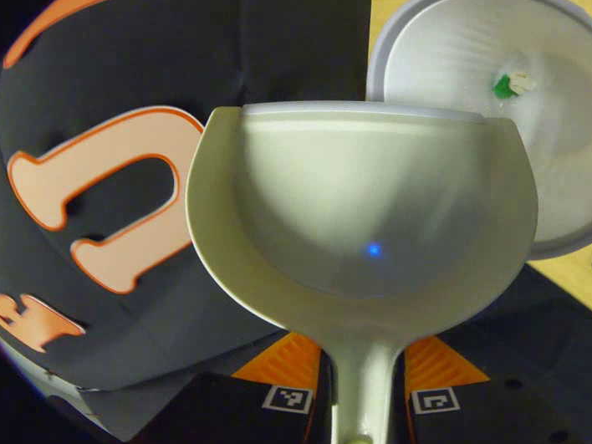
From the viewpoint of this photo, the surface at (x=345, y=246) is 15 cm away.
The dustpan at (x=361, y=214) lies at a distance from the surface at (x=448, y=358) of about 9 cm.
The depth of the dustpan at (x=361, y=214) is 14 cm.
Of the surface at (x=442, y=222) and the surface at (x=466, y=378), the one in front from the camera's view is the surface at (x=466, y=378).
distance from the surface at (x=255, y=169) to the surface at (x=466, y=378) is roughly 15 cm
